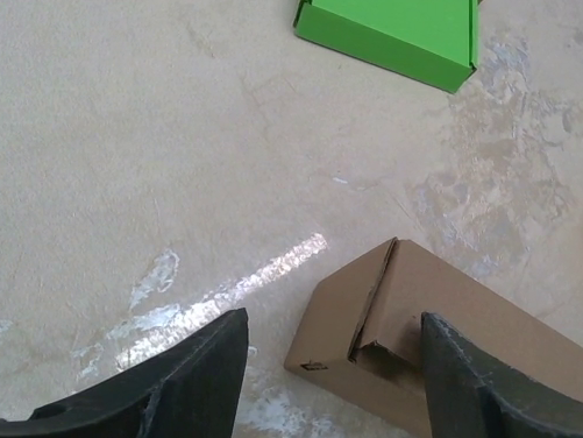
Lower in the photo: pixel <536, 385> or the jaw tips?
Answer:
Pixel <536, 385>
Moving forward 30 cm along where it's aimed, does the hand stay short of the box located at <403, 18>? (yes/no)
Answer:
No
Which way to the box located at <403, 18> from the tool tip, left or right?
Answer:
right
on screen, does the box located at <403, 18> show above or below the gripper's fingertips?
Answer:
Above
